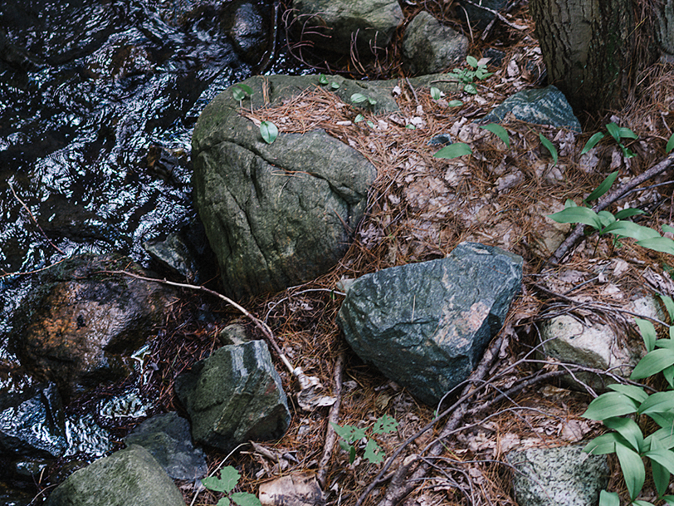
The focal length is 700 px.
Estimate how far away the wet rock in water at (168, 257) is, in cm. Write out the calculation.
Opposite edges: (165, 237), (195, 282)
Actual span ≈ 31.0 cm
Span in the image = √((195 − 165)² + (282 − 237)²) = 54 px
Depth = focal length × actual span ÷ span in the image = 700 × 31.0 ÷ 54 = 401.9 cm
